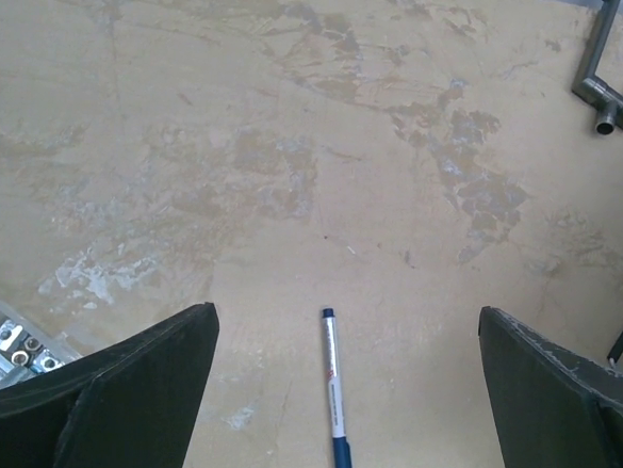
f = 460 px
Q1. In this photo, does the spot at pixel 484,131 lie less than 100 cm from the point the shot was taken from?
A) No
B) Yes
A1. B

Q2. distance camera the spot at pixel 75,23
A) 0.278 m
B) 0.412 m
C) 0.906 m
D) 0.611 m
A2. B

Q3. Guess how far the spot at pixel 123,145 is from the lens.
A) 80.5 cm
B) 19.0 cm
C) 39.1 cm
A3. C

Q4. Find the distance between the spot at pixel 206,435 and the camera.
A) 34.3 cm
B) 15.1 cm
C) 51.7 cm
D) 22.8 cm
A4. A

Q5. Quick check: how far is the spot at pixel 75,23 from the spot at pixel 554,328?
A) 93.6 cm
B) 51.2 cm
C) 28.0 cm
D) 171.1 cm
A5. B

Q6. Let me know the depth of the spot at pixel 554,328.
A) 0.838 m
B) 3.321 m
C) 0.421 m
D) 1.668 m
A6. C

